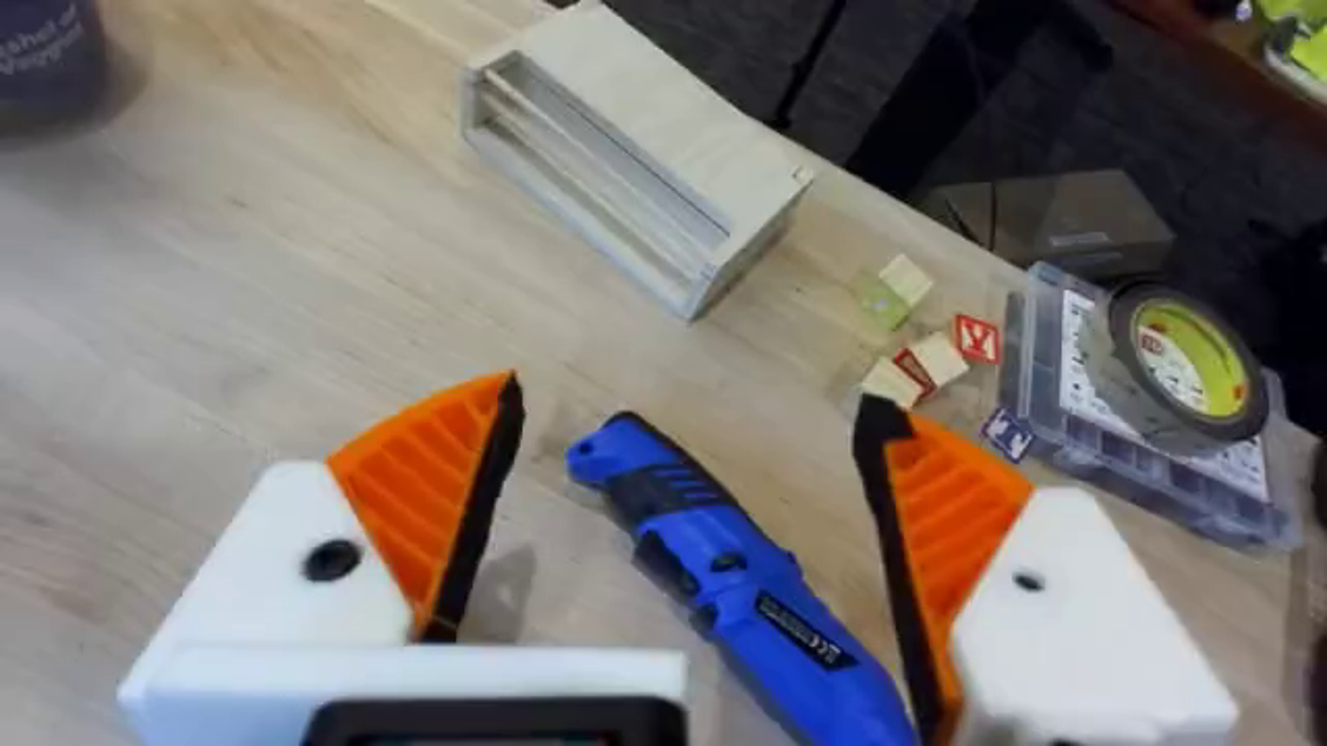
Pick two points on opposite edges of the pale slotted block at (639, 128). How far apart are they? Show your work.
Real span ≈ 12.1 cm
Edges: (566, 223), (686, 69)
Apparent span = √((686 - 566)² + (223 - 69)²) = 195 px
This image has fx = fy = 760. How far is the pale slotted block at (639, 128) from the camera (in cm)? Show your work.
Distance = focal length · real span / apparent span = 760 · 12.1 / 195 = 47.2 cm
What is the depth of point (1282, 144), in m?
2.575
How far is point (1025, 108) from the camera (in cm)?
223.7
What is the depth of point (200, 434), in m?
0.337
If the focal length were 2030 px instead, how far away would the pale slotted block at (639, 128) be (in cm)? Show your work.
Distance = focal length · real span / apparent span = 2030 · 12.1 / 195 = 126.0 cm
